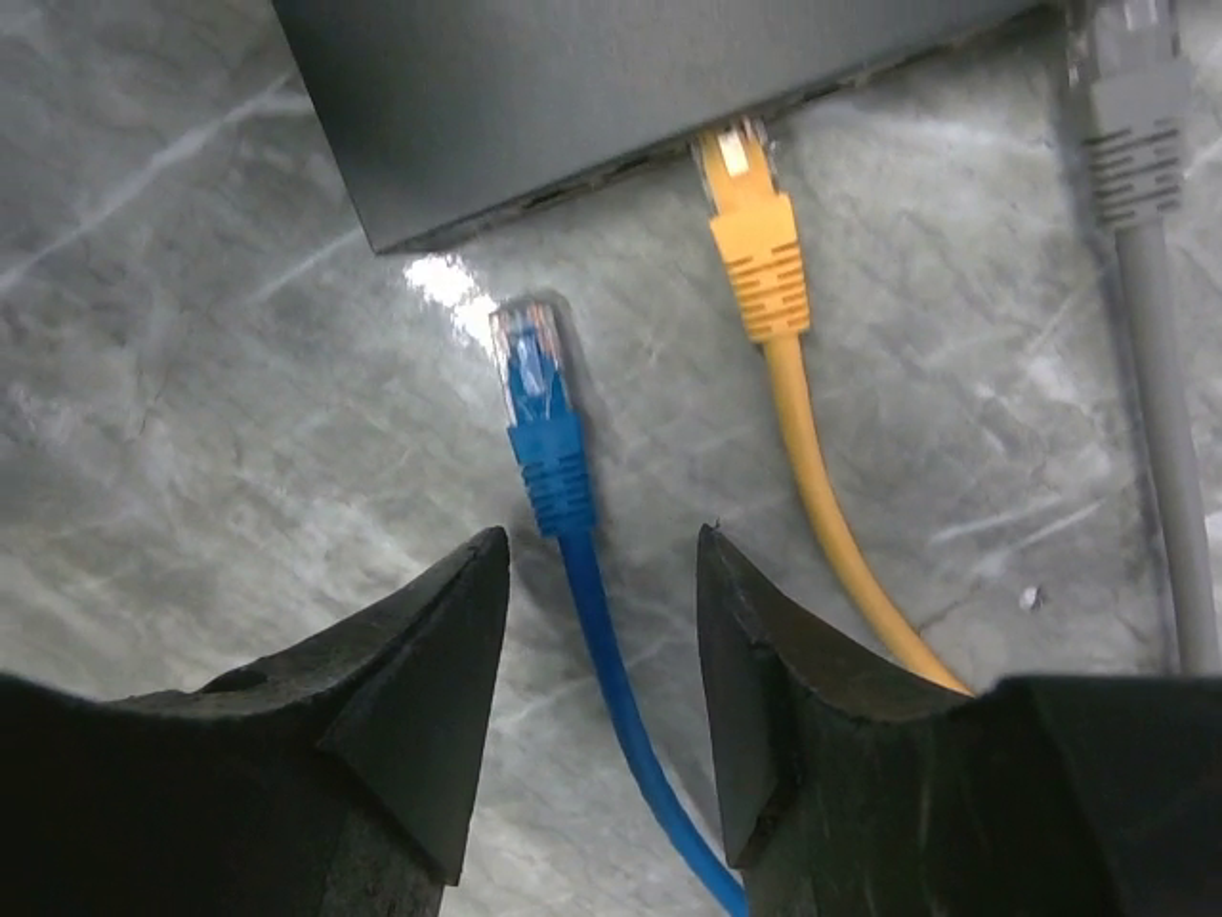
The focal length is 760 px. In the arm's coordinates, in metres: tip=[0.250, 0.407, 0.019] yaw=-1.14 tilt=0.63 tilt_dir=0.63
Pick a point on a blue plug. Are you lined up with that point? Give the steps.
Blue plug: pixel (537, 392)
Where the gripper would land if lowered straight down: (598, 547)
Offset right in the image ≈ -0.010 m
Offset up in the image ≈ 0.032 m
Image right, in the arm's axes = (cos(yaw), sin(yaw)) = (cos(-1.14), sin(-1.14)) = (0.418, -0.909)
Image up, in the arm's axes = (-sin(yaw), cos(yaw)) = (0.909, 0.418)
Move = offset right × image right + offset up × image up = -0.010 × (0.418, -0.909) + 0.032 × (0.909, 0.418) = (0.025, 0.022) m
Target = tip + move = (0.250, 0.407) + (0.025, 0.022) = (0.275, 0.429) m
Distance to move = √(0.025² + 0.022²) = 0.033 m
Lined up (within 0.02 m)? 0.033 ≥ 0.02, so no
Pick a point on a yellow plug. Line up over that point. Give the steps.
Yellow plug: pixel (749, 230)
Where the gripper would land if lowered straight down: (598, 547)
Offset right in the image ≈ 0.026 m
Offset up in the image ≈ 0.059 m
Image right, in the arm's axes = (cos(yaw), sin(yaw)) = (cos(-1.14), sin(-1.14)) = (0.418, -0.909)
Image up, in the arm's axes = (-sin(yaw), cos(yaw)) = (0.909, 0.418)
Move = offset right × image right + offset up × image up = 0.026 × (0.418, -0.909) + 0.059 × (0.909, 0.418) = (0.064, 0.001) m
Target = tip + move = (0.250, 0.407) + (0.064, 0.001) = (0.314, 0.408) m
Distance to move = √(0.064² + 0.001²) = 0.064 m
Lined up to begin with (within 0.02 m)? 0.064 ≥ 0.02, so no
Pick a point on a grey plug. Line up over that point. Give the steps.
Grey plug: pixel (1137, 125)
Where the gripper would land if lowered straight down: (598, 547)
Offset right in the image ≈ 0.082 m
Offset up in the image ≈ 0.075 m
Image right, in the arm's axes = (cos(yaw), sin(yaw)) = (cos(-1.14), sin(-1.14)) = (0.418, -0.909)
Image up, in the arm's axes = (-sin(yaw), cos(yaw)) = (0.909, 0.418)
Move = offset right × image right + offset up × image up = 0.082 × (0.418, -0.909) + 0.075 × (0.909, 0.418) = (0.102, -0.043) m
Target = tip + move = (0.250, 0.407) + (0.102, -0.043) = (0.352, 0.364) m
Distance to move = √(0.102² + (-0.043)²) = 0.111 m
Lined up to begin with (within 0.02 m)? 0.111 ≥ 0.02, so no
